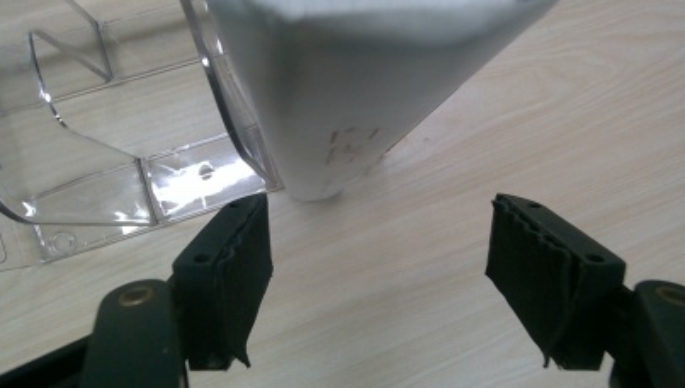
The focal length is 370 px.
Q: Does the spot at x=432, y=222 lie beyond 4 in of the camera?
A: Yep
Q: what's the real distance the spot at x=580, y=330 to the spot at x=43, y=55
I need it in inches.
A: 12.5 in
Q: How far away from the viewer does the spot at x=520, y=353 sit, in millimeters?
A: 257 mm
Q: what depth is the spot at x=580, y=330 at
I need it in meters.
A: 0.070 m
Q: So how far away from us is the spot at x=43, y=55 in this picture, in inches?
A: 9.4 in
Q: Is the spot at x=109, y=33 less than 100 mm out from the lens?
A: Nope
